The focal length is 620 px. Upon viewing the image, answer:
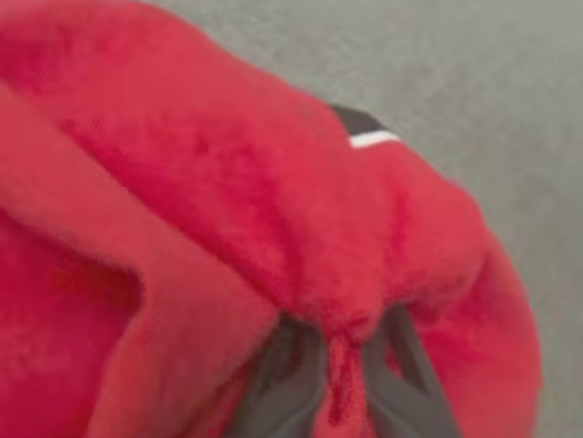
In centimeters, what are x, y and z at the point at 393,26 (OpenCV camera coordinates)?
(4.2, -8.0, 25.9)

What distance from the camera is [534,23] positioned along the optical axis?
295mm

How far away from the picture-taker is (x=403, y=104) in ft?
0.760

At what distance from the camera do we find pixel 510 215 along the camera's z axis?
0.701 feet

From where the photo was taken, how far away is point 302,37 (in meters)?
0.239

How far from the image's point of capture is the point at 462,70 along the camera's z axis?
255 mm

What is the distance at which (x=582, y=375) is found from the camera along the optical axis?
7.29 inches

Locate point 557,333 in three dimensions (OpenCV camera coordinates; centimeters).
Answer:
(8.6, 3.7, 19.1)

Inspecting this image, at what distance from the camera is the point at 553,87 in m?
0.266

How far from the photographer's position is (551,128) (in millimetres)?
250

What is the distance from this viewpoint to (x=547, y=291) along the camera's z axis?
19.9 cm
